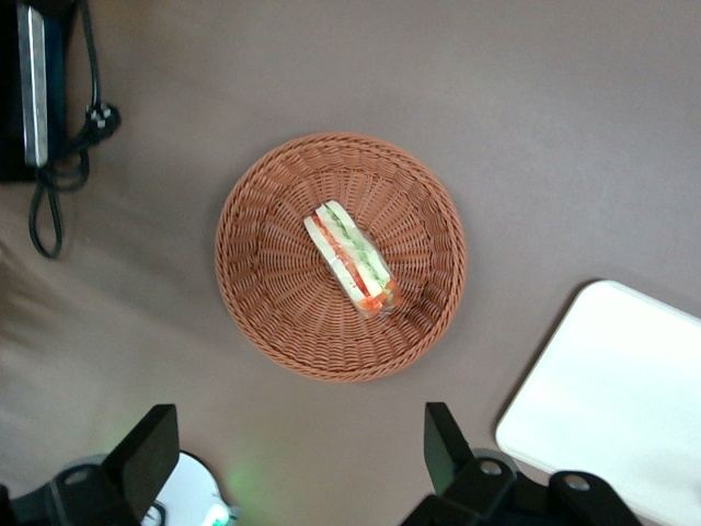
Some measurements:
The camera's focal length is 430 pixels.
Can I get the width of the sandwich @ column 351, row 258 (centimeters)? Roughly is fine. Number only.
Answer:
5
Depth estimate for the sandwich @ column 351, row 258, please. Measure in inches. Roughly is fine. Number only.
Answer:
17
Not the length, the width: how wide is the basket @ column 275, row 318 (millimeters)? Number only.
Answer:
291
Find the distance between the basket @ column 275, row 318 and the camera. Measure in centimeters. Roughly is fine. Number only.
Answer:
55
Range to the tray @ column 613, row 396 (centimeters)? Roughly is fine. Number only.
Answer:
55
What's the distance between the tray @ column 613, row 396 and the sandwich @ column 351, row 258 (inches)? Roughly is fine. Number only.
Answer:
16
